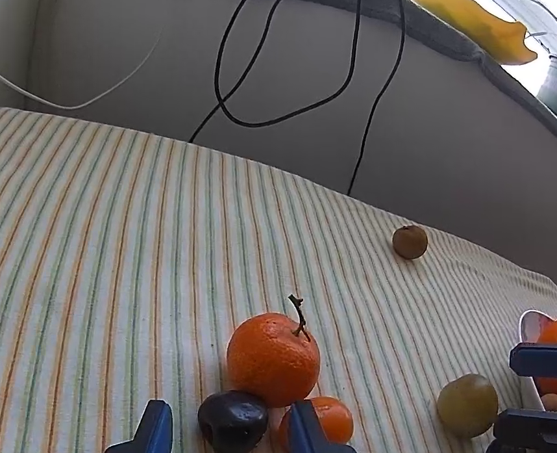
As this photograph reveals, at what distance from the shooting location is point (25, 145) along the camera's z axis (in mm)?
214

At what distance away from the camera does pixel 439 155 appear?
0.48 metres

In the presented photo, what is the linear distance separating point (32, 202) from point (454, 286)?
0.30 meters

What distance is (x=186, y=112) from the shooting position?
15.69 inches

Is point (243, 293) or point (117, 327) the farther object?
point (243, 293)

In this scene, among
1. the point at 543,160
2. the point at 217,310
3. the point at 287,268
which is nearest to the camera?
the point at 217,310

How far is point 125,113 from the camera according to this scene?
0.39m

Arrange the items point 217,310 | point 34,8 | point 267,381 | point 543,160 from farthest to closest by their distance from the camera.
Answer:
point 543,160, point 34,8, point 217,310, point 267,381

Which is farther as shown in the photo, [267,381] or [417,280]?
[417,280]

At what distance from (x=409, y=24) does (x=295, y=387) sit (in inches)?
15.85

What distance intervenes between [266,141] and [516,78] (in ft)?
1.16

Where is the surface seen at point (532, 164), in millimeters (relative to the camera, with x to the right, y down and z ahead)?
(382, -112, 512)

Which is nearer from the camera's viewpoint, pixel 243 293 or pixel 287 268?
pixel 243 293

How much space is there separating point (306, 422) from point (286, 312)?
0.10m

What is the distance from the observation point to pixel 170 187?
23.4cm

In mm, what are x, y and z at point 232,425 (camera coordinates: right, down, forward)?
(-14, 63, 116)

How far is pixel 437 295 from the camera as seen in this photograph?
27.3 centimetres

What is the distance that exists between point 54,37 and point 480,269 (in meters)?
0.48

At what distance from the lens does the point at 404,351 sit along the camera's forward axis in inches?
8.16

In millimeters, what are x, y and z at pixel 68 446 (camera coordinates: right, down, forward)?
(-66, 67, 99)

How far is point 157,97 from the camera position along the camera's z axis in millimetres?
386

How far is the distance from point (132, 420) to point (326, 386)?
88 mm

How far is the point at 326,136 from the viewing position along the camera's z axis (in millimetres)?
449
